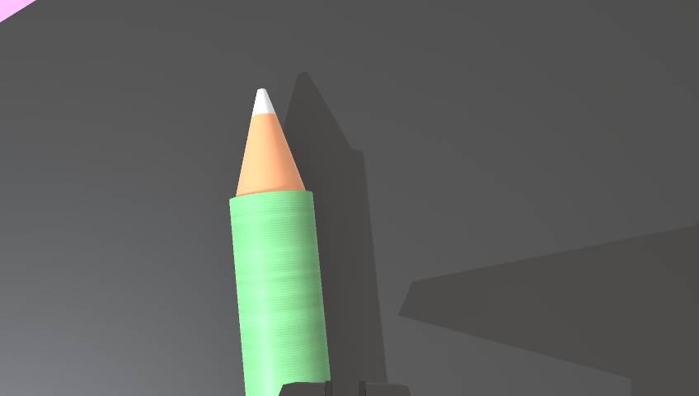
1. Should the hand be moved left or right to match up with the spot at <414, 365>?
right
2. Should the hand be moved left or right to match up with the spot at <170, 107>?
left
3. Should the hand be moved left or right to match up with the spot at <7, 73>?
left
